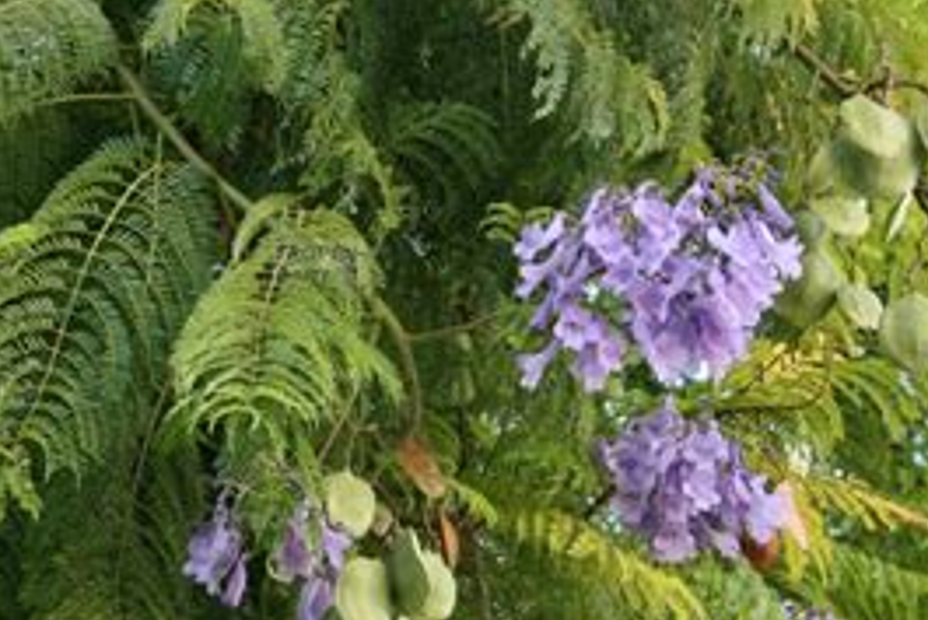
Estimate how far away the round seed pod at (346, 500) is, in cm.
305.1
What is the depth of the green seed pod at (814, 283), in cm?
318.8
